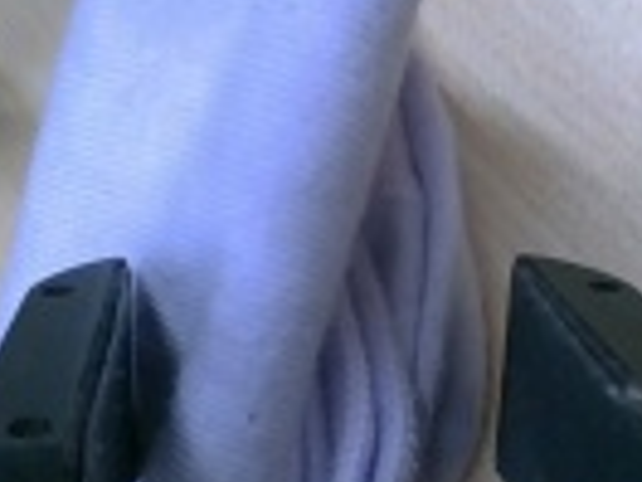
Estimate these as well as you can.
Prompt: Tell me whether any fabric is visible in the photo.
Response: Yes, there is a pale bluish-purple piece of fabric in view.

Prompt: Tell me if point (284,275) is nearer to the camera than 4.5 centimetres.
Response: nope

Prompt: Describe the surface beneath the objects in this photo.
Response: It is a light beige surface that looks like pale wood.

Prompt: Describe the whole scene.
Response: A close-up view shows a pale bluish-purple fabric, folded and bunched, lying on a light beige surface. Two dark gripper fingers reach in from the lower left and lower right, on either side of the folds. The image is somewhat blurry.

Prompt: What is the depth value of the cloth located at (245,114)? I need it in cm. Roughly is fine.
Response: ~10 centimetres

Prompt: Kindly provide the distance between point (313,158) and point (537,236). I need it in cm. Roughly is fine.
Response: ~3 centimetres

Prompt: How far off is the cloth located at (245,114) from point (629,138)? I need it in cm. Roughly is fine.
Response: ~4 centimetres

